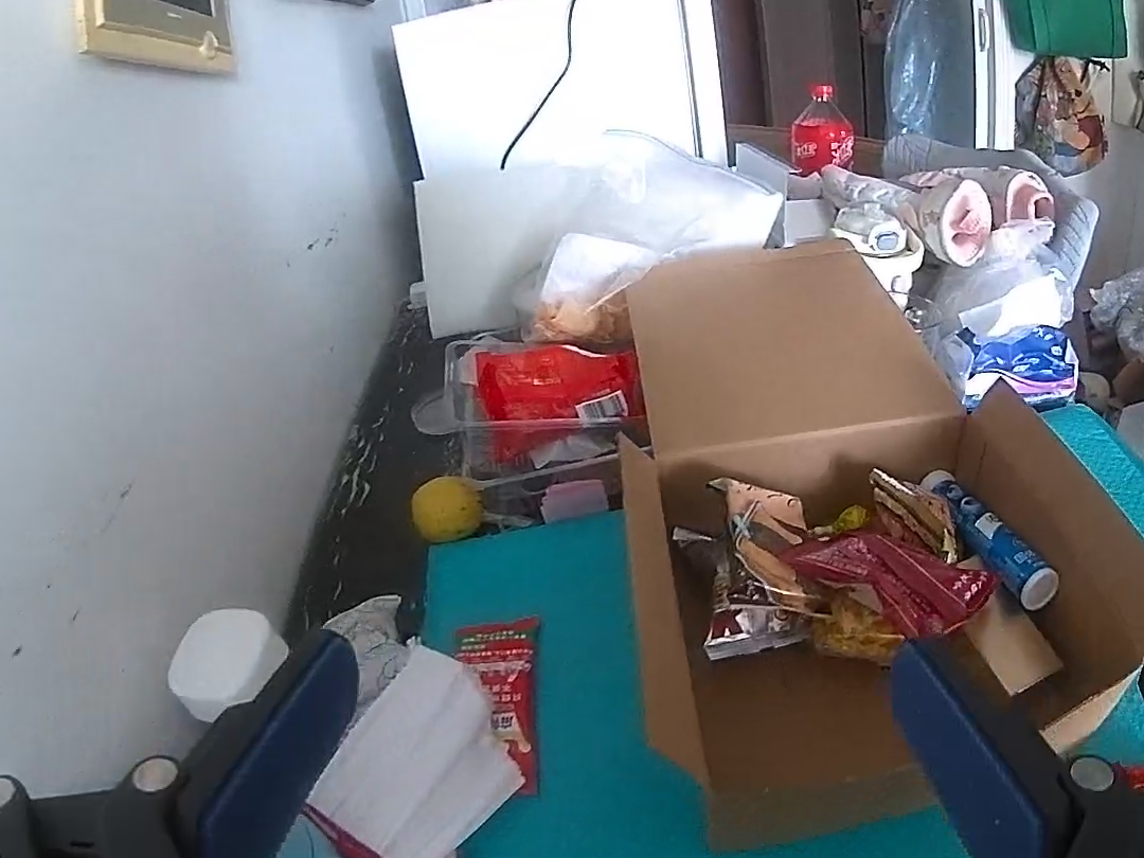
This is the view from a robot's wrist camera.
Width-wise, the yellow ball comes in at 5.9 cm.
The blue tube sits 35.7 cm from the camera.
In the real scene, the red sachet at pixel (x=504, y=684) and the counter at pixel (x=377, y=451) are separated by 35.3 cm, point to point.
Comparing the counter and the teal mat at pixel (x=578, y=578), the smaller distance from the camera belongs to the teal mat.
